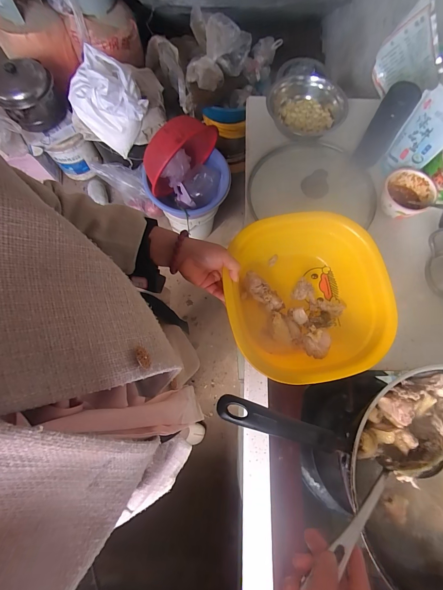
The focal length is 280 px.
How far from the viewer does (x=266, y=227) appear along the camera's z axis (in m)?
0.469

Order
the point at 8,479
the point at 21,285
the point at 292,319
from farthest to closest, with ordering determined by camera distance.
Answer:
the point at 292,319, the point at 21,285, the point at 8,479

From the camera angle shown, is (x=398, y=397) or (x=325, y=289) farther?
(x=325, y=289)

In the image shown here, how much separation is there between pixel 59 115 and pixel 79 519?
1556 mm

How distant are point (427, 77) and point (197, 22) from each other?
88.2 cm

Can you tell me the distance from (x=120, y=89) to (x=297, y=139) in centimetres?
78.3

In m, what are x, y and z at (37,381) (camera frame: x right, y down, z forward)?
(-0.127, 0.059, 0.191)

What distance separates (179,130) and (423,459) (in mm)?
1023

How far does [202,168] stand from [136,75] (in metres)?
0.545

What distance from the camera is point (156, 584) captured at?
1067 mm

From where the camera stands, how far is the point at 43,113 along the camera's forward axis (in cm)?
119.2

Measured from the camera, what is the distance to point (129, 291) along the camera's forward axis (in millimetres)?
260

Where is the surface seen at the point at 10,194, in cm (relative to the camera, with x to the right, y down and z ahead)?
(-14.2, -6.8, 18.7)

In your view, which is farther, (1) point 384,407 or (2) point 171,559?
(2) point 171,559

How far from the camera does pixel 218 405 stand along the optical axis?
14.40 inches

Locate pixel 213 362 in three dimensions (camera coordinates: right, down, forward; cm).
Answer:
(-3.7, 32.8, 135.4)

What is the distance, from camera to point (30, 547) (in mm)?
182

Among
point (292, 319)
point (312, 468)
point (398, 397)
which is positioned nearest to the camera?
point (398, 397)

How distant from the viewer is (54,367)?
200 millimetres

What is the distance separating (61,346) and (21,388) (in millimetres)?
35

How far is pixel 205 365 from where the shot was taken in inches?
53.53

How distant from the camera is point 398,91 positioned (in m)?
0.555

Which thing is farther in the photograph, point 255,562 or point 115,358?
point 255,562
